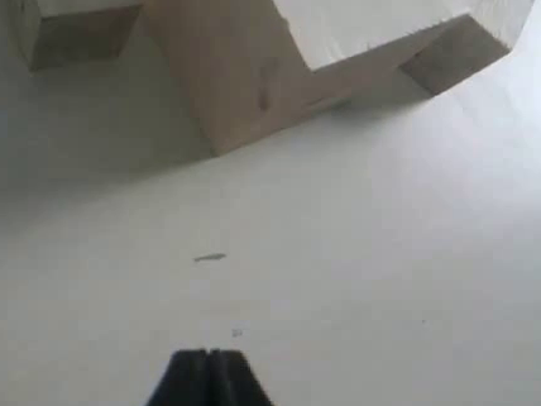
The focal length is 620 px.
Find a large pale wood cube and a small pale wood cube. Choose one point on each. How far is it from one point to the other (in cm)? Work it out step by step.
Large pale wood cube: pixel (269, 38), depth ≈ 20.4 cm
Small pale wood cube: pixel (73, 5), depth ≈ 21.5 cm
Gap in the image plane ≈ 6.8 cm
Depth gap = 21.5 − 20.4 = 1.1 cm
Straight-line distance = √(gap in the image plane² + depth gap²) = √(6.8² + 1.1²) = 6.9 cm
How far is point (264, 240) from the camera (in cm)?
26.5
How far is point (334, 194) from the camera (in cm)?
28.3
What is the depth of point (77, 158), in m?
0.243
